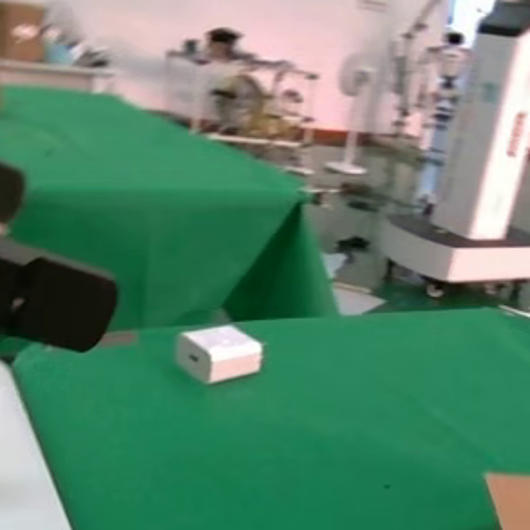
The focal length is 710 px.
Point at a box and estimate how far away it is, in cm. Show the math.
Position in the image: (217, 353)
Opposite edges: (179, 360), (261, 348)
Apparent span = √((261 − 179)² + (360 − 348)²) = 83 px
Physical span ≈ 6.7 cm
Distance = focal length × physical span ÷ apparent span = 710 × 6.7 ÷ 83 = 57.3 cm
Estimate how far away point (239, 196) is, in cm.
116.6
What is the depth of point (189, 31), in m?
5.490
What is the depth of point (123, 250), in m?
1.067
